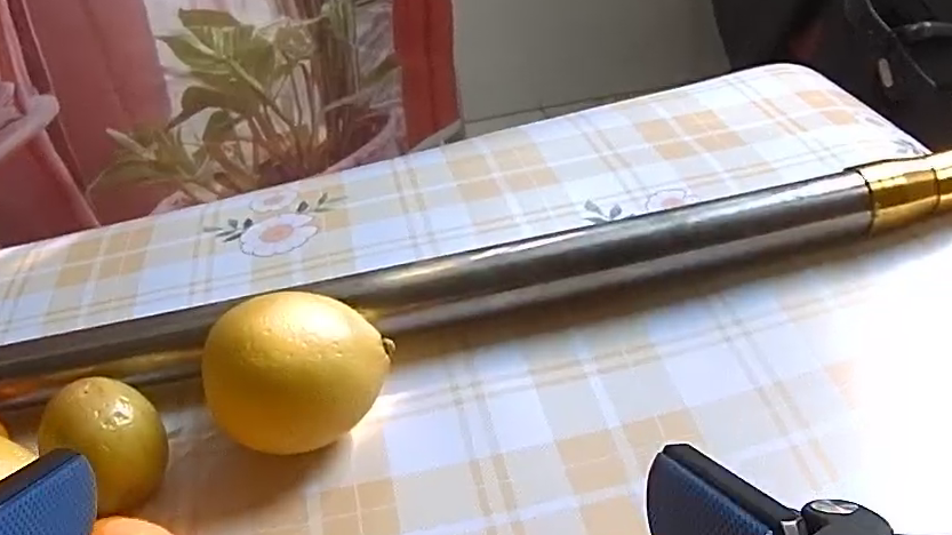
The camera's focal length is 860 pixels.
To push the yellow-green round fruit at (293, 369) off the nearer of the photo's left and right edges, which side of it do I poke, left or right? -> right
Would you need to subtract from the yellow-green round fruit at (293, 369)'s x-coordinate to reach the centre's x? -> no
